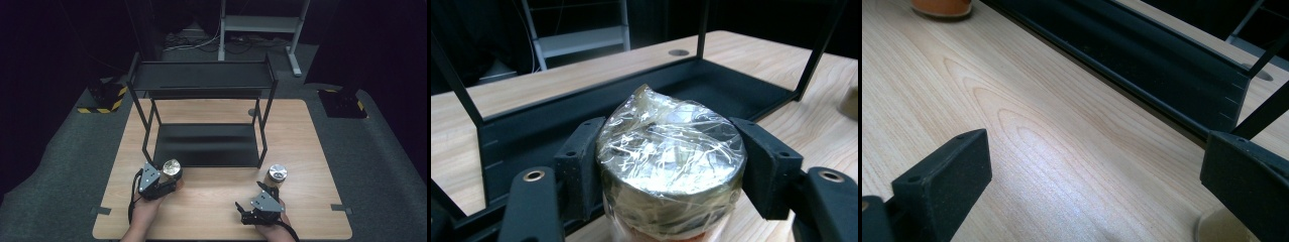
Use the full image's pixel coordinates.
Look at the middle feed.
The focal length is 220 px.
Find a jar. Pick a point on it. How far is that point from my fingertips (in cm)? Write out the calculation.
Where the fingertips would meet: pixel (663, 135), depth: about 11.4 cm
Jar: pixel (672, 166), depth: about 7.1 cm
Forward = object depth - fingertip depth = 7.1 - 11.4 = -4.3 cm
Right of the fingertips: about -0.1 cm
Down from the fingertips: about 0.7 cm
Straight-line distance = sqrt(forward^2 + right^2 + down^2) = sqrt((-4.3)^2 + (-0.1)^2 + 0.7^2) = 4.4 cm
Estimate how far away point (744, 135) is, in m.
0.09
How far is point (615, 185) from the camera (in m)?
0.07
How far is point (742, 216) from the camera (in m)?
0.18
